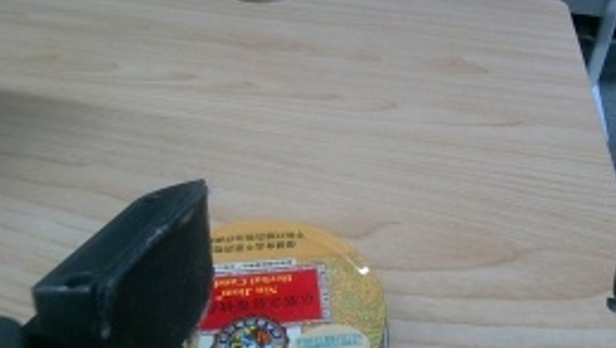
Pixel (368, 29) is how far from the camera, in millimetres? 375
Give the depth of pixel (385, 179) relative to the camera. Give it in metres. 0.222
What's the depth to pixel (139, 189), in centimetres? 21.9
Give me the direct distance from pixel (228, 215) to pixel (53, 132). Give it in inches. 4.3
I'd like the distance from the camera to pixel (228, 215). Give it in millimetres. 204
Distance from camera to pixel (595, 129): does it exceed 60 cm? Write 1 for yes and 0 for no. 0
